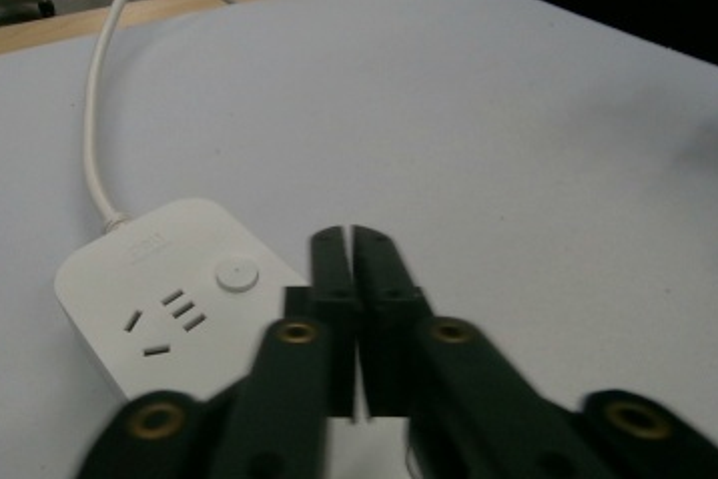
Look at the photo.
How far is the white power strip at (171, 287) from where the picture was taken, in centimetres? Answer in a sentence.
The z-distance from the camera to the white power strip at (171, 287) is 14.7 centimetres.
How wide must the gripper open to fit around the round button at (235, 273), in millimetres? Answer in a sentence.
The estimated width of the round button at (235, 273) is 14 millimetres.
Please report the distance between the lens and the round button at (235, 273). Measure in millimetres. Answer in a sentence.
In camera coordinates, the round button at (235, 273) has a depth of 151 millimetres.
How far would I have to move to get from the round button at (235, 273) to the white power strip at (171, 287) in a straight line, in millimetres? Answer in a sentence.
A straight line from the round button at (235, 273) to the white power strip at (171, 287) would be 22 millimetres long.
